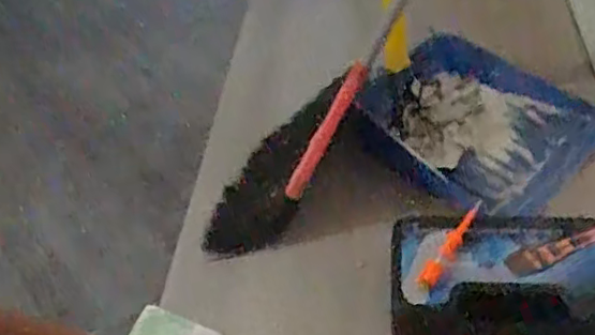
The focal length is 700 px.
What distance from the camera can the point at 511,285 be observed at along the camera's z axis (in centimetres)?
73.7

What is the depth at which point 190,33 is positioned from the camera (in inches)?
42.78

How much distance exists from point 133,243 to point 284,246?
190 millimetres

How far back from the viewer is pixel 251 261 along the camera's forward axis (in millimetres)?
885

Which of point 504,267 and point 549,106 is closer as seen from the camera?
point 504,267

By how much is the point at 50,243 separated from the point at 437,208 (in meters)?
0.492

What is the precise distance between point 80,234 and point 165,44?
34.0cm

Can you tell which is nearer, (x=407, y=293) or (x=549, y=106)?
(x=407, y=293)

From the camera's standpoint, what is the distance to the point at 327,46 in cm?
126.6

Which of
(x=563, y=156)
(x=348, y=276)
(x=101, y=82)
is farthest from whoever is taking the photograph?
(x=101, y=82)

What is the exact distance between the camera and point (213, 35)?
1.122 meters

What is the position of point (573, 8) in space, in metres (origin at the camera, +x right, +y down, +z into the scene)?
(0.511, -0.296, 1.270)

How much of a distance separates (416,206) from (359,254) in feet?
0.298

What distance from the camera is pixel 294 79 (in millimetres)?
1315

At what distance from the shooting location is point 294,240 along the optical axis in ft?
2.928

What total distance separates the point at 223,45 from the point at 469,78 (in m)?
0.409

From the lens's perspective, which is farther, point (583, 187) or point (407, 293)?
point (583, 187)

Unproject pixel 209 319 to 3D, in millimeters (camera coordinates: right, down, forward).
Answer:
(-103, 179, 830)

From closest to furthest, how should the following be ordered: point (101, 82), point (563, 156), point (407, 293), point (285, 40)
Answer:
point (407, 293) → point (563, 156) → point (101, 82) → point (285, 40)

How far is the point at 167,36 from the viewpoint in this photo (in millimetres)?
1065

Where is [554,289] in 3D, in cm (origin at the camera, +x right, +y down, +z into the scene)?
(27.1, 12.9, 73.0)

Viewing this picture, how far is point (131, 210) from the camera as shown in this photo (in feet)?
2.967

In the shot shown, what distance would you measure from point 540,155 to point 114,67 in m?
0.640
